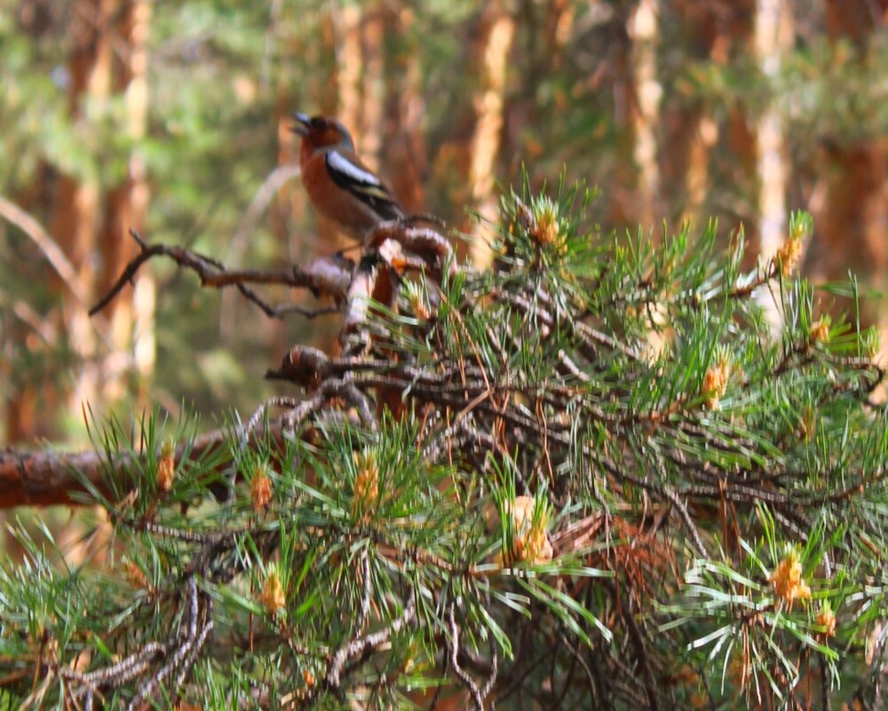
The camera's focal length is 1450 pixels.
breadth of the pine bud @ column 365, row 484 (centimetres) = 2
camera range to the pine bud @ column 365, row 484 (centimetres) = 107
the pine bud @ column 365, row 484 len (centimetres) = 5
